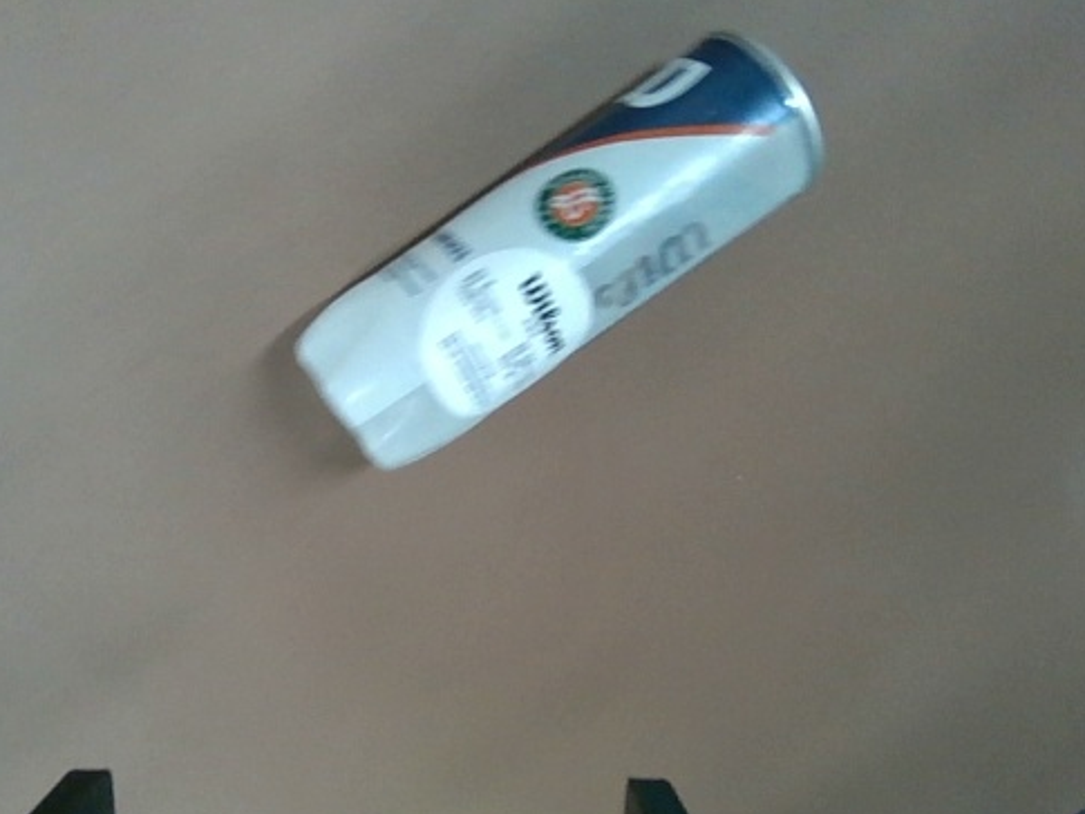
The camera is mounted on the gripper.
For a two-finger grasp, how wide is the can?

0.069m wide.

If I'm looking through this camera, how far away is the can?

The depth is 0.320m.

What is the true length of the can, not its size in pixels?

0.211m end to end.

